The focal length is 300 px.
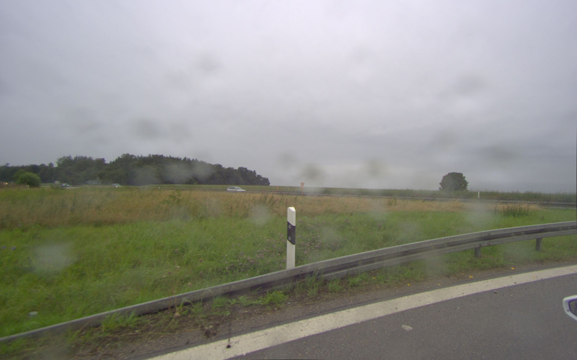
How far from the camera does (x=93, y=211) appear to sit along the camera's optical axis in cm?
1005

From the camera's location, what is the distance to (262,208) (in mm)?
12873

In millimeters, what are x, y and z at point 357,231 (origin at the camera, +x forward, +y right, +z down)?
(8128, 1842, 1307)

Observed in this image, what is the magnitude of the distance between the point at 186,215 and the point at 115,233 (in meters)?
3.03

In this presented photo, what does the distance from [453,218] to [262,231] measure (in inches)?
281

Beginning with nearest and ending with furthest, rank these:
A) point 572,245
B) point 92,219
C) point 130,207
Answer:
point 572,245
point 92,219
point 130,207

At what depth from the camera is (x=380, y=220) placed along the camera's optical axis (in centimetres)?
929

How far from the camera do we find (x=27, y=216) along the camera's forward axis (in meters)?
8.28

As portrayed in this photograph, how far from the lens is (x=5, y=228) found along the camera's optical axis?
7.60m

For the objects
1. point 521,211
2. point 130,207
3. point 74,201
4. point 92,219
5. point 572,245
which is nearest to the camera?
point 572,245

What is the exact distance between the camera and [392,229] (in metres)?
8.76

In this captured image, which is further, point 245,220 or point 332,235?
point 245,220

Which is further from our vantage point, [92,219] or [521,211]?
[521,211]

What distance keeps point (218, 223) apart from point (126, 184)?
1808 inches

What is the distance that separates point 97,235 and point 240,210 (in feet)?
18.6

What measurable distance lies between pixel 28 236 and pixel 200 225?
377cm

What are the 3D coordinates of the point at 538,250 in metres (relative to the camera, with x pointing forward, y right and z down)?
(6.54, 5.47, 1.44)

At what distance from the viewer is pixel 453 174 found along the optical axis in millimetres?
75132

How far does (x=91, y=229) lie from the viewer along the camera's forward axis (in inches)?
308

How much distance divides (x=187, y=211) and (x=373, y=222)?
649cm

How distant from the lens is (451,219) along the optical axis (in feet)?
33.9

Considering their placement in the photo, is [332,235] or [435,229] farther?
[435,229]

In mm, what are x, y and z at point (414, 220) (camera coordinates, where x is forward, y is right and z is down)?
(9354, 3928, 1177)
